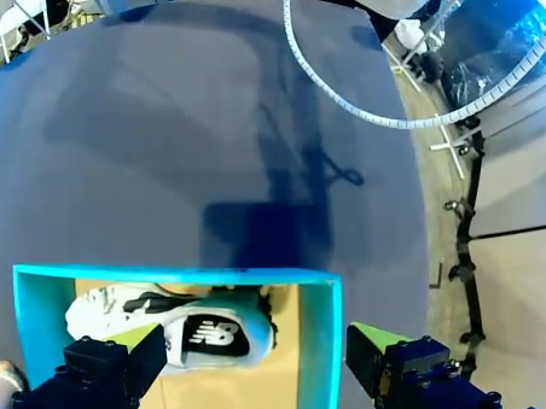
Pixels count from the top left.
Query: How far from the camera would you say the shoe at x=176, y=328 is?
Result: 218 mm
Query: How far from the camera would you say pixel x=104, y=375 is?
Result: 48 mm
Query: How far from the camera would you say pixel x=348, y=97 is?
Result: 435 mm
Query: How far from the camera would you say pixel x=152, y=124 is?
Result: 380 mm
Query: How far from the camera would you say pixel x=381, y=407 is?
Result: 66 mm
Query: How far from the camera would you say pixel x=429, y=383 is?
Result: 52 mm
